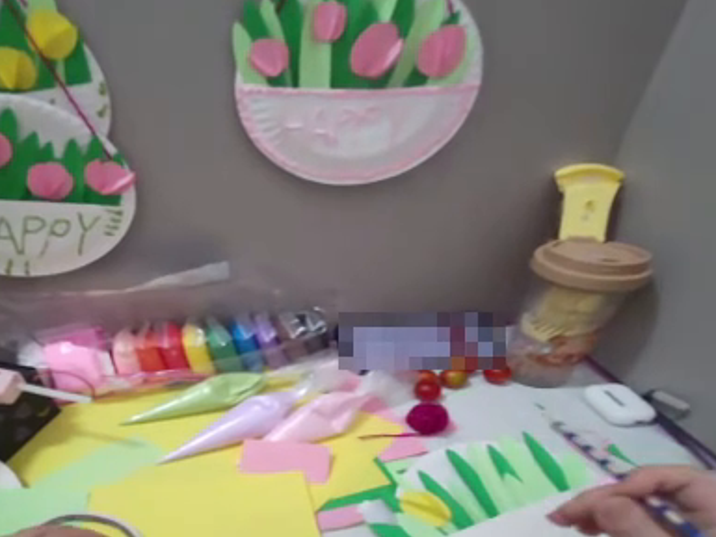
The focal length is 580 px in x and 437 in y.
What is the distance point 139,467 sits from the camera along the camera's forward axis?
419 millimetres

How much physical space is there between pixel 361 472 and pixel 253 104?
379mm

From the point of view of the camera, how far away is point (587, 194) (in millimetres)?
588

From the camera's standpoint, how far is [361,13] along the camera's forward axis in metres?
0.440

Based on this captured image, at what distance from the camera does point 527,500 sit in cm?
42.3

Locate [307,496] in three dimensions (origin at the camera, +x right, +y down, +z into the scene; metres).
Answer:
(-0.035, 0.229, 0.409)

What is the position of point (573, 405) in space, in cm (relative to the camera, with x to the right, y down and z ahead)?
(20.0, 17.2, 56.4)

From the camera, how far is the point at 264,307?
0.586m

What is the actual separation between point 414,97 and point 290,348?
0.964ft

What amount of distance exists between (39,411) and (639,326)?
544 mm

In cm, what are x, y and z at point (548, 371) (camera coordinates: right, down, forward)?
(18.1, 13.4, 58.6)

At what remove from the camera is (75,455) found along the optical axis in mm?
427

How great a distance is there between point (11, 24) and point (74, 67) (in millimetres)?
45

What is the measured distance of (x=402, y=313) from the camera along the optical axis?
0.627 metres

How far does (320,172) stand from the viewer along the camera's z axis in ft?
1.649

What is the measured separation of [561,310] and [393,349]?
0.568ft

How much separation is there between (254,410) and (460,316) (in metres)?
0.272

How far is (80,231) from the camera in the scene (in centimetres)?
45.8
